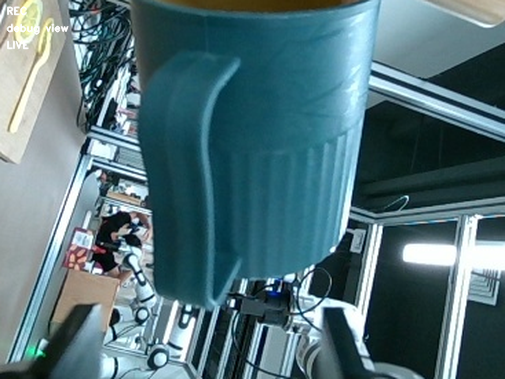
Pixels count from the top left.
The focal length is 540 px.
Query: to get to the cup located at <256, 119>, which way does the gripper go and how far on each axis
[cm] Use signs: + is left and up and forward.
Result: (-1.4, +6.5, -0.9)
